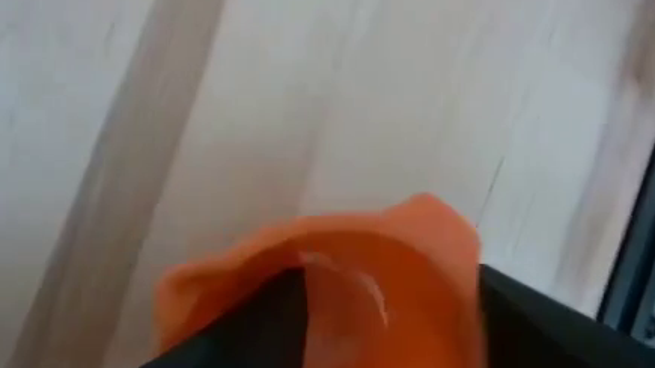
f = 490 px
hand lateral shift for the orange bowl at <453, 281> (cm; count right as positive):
1.2
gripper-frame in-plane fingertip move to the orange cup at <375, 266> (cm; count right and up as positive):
-0.2, 1.0
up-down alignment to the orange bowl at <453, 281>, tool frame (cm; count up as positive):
1.0
